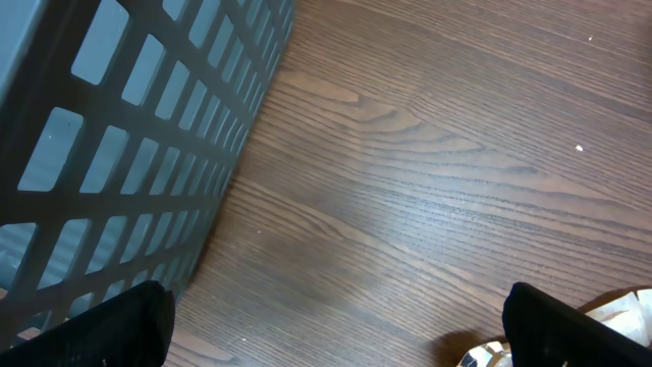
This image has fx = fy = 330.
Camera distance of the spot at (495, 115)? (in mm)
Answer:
The spot at (495, 115) sits about 326 millimeters away.
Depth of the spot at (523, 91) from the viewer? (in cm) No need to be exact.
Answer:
The camera is 33 centimeters from the spot at (523, 91).
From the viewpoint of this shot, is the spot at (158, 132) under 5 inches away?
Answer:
No.
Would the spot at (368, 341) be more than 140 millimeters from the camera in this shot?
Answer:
Yes.
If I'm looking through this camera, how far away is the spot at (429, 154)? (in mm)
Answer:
It's about 326 millimeters away.
